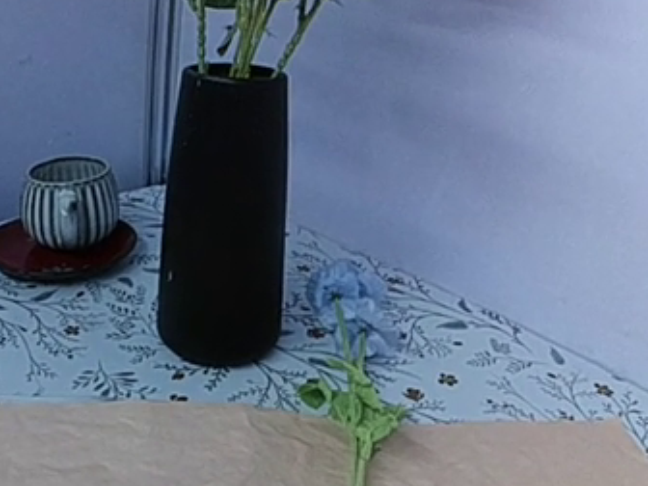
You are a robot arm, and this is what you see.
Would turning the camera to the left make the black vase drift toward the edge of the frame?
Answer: No
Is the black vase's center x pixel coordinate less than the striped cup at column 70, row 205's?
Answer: No
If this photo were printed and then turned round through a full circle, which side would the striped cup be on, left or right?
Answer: Left
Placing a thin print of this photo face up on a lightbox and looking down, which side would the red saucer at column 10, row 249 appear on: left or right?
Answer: Left
